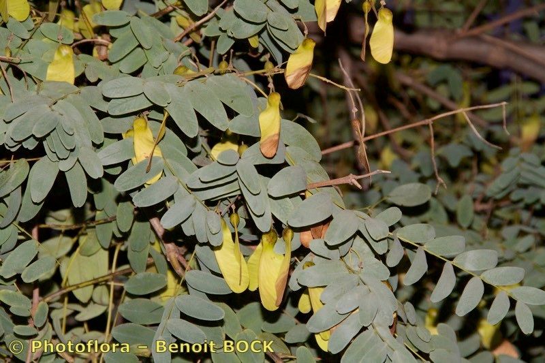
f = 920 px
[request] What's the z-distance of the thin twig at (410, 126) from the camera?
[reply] It's about 71.7 cm away.
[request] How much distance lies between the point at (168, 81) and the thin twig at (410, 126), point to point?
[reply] Approximately 19.4 cm.
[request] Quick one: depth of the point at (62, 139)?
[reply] Roughly 63.1 cm from the viewpoint.
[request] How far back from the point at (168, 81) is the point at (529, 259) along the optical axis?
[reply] 21.6 cm farther.
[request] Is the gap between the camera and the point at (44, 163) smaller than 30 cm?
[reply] no
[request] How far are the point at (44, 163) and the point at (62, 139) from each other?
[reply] I'd say 2.5 cm.
